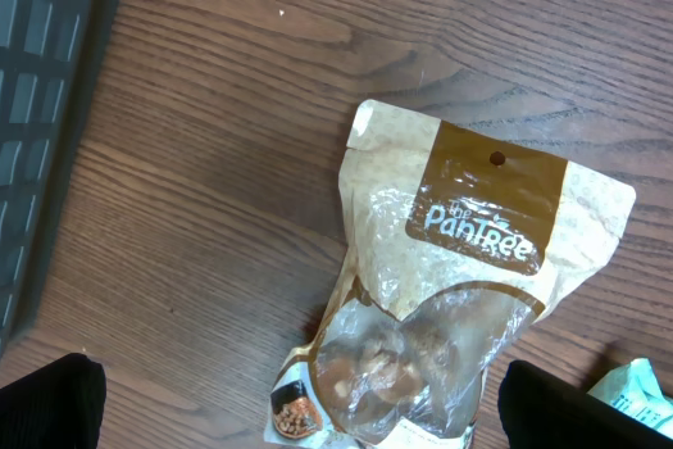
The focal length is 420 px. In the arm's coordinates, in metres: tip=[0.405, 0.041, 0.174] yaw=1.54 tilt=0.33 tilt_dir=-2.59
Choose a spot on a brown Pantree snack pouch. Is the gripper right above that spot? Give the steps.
Brown Pantree snack pouch: at (485, 223)
Spot straight below the gripper: (346, 243)
Error right in the image ≈ 0.072 m
Error up in the image ≈ 0.017 m
Image right, in the arm's axes = (cos(yaw), sin(yaw)) = (cos(1.54), sin(1.54)) = (0.031, 1.000)
Image up, in the arm's axes = (-sin(yaw), cos(yaw)) = (-1.000, 0.031)
Move = error right * image right + error up * image up = 0.072 * (0.031, 1.000) + 0.017 * (-1.000, 0.031) = (-0.015, 0.073) m
Goal = tip + move = (0.405, 0.041) + (-0.015, 0.073) = (0.390, 0.114) m
Length of the move = sqrt((-0.015)^2 + 0.073^2) = 0.075 m
Lined up (within 0.02 m)? 0.075 >= 0.02, so no
